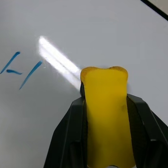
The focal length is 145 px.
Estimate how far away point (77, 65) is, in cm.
12.3
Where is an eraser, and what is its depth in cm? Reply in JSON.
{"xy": [105, 117], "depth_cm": 8.9}
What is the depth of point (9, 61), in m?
0.122
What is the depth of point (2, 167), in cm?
9.9
